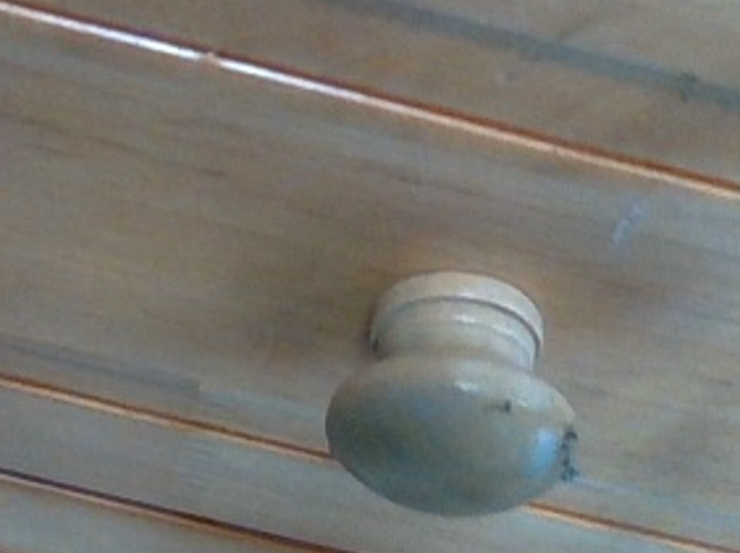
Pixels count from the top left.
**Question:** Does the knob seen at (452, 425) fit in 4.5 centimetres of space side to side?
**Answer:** Yes.

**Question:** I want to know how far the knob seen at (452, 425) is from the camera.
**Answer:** Depth: 101 millimetres.

